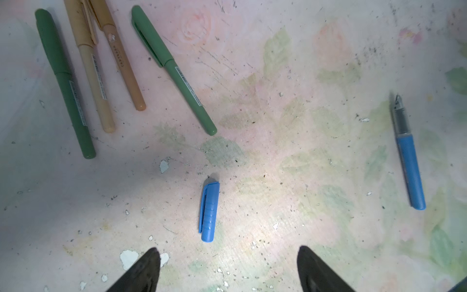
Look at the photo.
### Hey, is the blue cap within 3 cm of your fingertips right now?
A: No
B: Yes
A

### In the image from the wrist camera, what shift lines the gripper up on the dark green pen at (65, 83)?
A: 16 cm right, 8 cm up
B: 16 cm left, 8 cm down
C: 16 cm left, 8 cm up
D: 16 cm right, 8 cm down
C

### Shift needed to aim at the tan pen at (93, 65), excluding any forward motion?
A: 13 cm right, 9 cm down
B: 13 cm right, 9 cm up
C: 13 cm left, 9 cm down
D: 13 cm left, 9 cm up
D

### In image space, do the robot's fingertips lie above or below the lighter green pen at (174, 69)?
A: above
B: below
B

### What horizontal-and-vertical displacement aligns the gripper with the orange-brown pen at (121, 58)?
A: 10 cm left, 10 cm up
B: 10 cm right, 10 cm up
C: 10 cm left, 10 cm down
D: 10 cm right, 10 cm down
A

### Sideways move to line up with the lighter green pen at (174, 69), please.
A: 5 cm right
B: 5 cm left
B

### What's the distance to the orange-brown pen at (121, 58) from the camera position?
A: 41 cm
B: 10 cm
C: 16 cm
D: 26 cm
C

